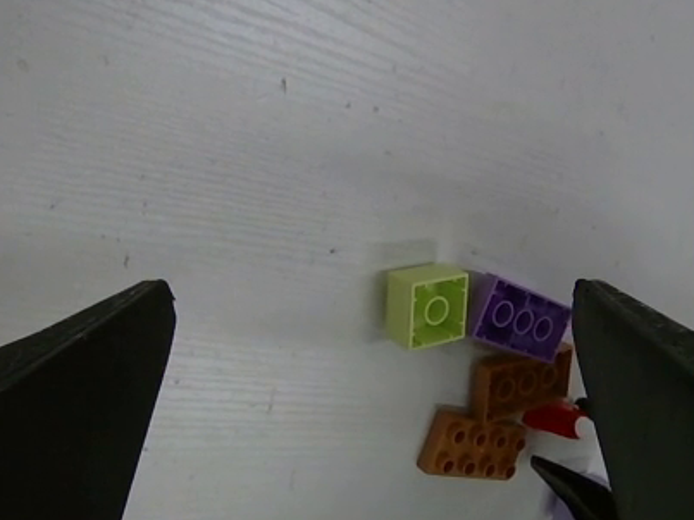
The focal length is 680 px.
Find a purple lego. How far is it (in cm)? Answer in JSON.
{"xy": [514, 319], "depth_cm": 33.1}
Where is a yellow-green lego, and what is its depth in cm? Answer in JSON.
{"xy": [426, 297], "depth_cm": 29.9}
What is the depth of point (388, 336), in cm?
31.5
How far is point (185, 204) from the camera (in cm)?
24.8
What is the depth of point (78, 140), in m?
0.223
